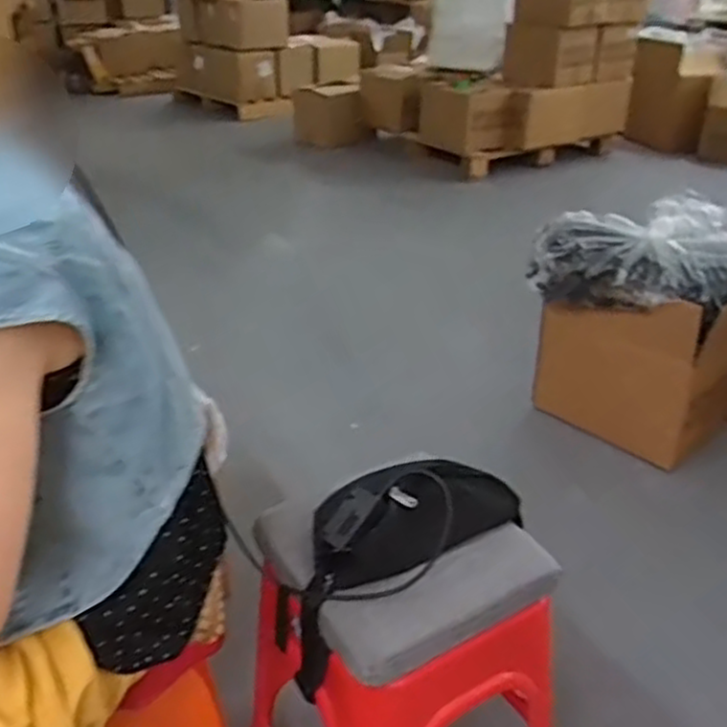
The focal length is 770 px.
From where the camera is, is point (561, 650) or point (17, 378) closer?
point (17, 378)

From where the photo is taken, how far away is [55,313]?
22.35 inches

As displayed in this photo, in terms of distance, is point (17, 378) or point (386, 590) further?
point (386, 590)

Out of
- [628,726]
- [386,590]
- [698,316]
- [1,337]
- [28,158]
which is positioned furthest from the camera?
[698,316]

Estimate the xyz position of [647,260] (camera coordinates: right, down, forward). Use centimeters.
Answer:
(66.6, -24.3, 180.3)

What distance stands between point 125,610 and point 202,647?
17.6cm

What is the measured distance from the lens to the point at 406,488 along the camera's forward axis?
95.1 centimetres

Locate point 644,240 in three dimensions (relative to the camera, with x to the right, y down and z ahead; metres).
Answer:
(0.692, -0.302, 1.891)

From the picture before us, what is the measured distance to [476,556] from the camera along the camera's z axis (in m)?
0.90

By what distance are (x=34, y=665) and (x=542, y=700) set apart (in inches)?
26.25

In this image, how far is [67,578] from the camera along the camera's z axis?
0.69 meters

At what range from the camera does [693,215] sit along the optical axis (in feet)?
6.70

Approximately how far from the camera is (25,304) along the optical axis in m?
0.55

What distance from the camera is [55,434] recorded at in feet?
2.14

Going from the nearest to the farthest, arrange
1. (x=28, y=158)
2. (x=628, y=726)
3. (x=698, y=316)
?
1. (x=28, y=158)
2. (x=628, y=726)
3. (x=698, y=316)

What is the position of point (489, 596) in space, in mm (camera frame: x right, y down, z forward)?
(139, 257, 847)

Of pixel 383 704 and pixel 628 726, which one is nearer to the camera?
pixel 383 704

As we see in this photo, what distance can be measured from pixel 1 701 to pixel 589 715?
103.5 centimetres

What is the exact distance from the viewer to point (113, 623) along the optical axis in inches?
28.40

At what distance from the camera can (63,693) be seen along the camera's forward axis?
68.7 cm

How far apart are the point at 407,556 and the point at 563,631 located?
2.210ft

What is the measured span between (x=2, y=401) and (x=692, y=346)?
5.665 feet

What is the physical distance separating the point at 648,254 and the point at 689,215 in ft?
1.11
